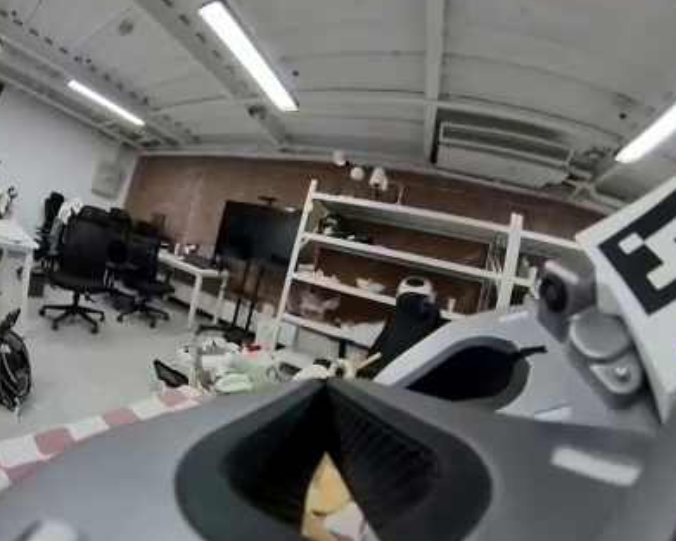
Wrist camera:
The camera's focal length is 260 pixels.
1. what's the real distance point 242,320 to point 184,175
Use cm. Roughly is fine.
I'd say 279cm.
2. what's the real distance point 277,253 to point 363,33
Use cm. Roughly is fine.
I'd say 232cm.
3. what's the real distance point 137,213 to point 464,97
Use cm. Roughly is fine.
I'd say 552cm.
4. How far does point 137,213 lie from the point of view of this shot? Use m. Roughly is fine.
Roughly 4.19m.
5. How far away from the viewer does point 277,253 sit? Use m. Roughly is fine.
Its depth is about 2.98m.
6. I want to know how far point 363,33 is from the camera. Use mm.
Roughly 1494mm from the viewpoint.
